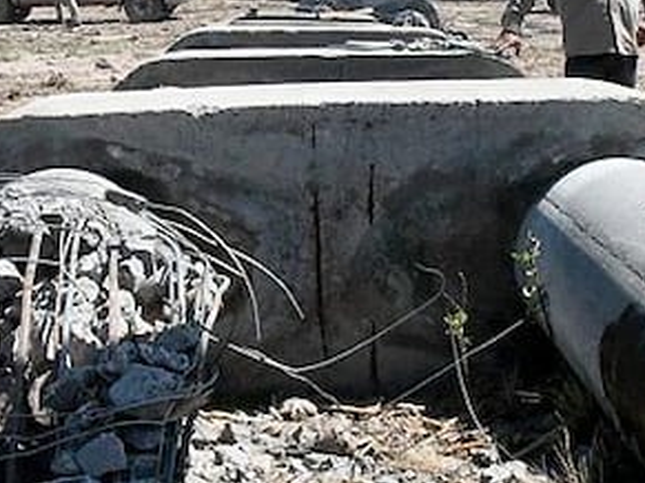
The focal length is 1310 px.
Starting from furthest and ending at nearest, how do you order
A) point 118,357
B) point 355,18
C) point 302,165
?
1. point 355,18
2. point 302,165
3. point 118,357

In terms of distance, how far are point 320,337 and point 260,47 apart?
372 cm

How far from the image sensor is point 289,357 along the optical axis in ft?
17.1

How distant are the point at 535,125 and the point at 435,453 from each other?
137 cm

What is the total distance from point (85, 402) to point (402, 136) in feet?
7.25

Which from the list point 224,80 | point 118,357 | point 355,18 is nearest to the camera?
point 118,357

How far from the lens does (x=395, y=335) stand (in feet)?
17.3

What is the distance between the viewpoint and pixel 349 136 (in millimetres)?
5039

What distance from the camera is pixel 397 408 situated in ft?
16.7

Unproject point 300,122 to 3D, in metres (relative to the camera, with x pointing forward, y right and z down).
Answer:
(5.00, -0.08, -0.45)

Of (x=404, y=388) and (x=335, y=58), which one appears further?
(x=335, y=58)

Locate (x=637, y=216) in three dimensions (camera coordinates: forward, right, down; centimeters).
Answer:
(427, 103, -8)

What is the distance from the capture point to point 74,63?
1760 centimetres

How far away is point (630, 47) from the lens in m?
6.98

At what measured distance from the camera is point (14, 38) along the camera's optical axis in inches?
859

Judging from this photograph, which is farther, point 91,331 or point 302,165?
point 302,165

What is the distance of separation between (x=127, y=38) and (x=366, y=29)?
13.0m

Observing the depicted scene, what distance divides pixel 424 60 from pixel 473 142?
2.22m

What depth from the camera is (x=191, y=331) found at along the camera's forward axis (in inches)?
135

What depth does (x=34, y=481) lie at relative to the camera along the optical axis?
3147 millimetres

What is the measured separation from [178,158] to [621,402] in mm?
2000

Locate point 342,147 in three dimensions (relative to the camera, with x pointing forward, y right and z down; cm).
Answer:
(505, 8, -36)

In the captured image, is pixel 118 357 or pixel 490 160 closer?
pixel 118 357
